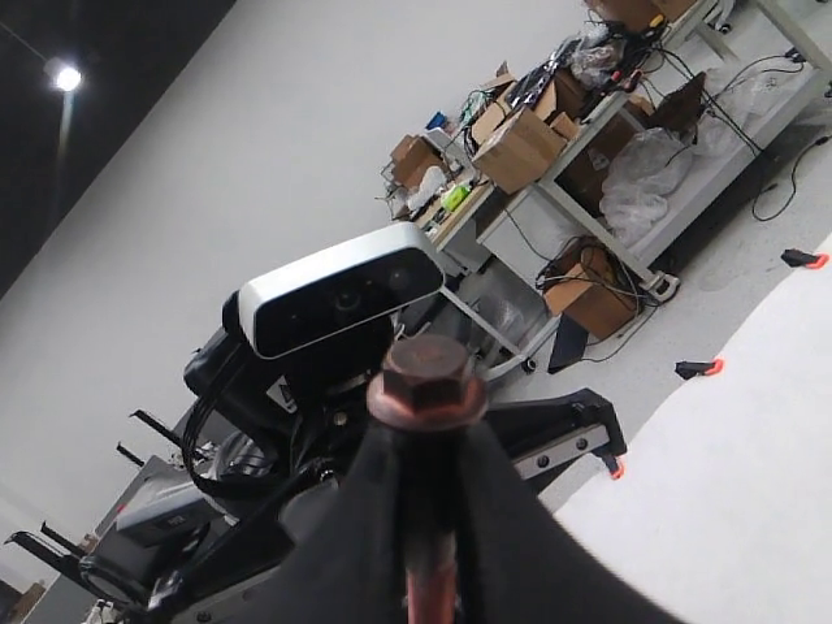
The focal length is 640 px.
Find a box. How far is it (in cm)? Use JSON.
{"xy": [524, 148], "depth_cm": 237.2}
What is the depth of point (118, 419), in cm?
405.5
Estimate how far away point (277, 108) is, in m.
4.134
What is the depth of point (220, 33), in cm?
409.3
